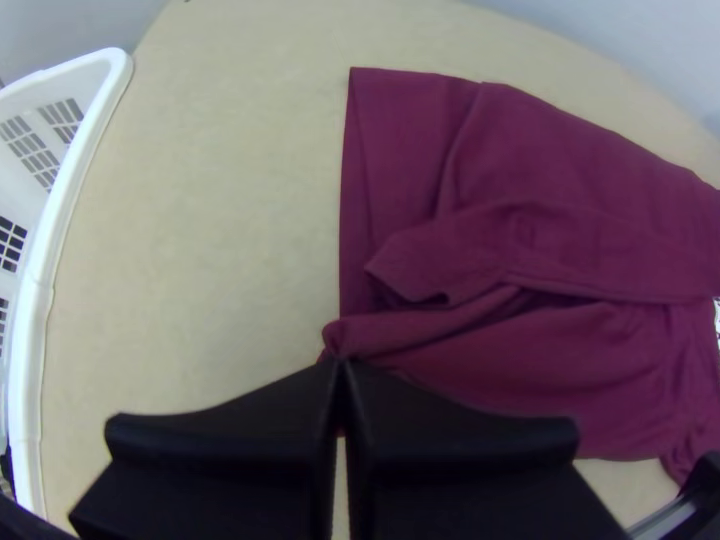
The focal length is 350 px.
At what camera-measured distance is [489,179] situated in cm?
20.1

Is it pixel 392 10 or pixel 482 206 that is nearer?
pixel 482 206

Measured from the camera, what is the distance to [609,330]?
0.581ft

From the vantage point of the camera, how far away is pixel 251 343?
0.166 metres

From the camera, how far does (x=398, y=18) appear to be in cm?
26.1

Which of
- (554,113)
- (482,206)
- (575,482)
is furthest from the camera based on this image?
(554,113)

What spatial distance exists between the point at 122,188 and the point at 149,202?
2.8 cm

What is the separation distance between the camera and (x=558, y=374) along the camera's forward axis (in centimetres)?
16.7

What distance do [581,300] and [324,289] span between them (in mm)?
157

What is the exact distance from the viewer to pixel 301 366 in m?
0.166

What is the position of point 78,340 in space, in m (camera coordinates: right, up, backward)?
(-0.167, -0.042, -0.152)

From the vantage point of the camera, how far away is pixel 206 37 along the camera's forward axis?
0.232m

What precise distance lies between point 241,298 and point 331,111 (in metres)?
0.136

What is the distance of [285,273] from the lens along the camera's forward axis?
0.179m

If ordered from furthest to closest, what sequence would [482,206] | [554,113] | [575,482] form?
[554,113], [482,206], [575,482]

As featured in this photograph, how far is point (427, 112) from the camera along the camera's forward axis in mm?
217

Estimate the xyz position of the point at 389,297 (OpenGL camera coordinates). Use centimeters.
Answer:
(1.5, -1.4, -17.4)

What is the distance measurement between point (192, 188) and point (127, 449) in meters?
0.184

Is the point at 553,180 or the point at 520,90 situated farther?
the point at 520,90

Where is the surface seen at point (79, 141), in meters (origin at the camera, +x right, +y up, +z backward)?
(-0.202, 0.096, -0.176)

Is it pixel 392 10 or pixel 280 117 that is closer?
pixel 280 117

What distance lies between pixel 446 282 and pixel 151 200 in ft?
0.589

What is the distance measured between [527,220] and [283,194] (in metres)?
0.148
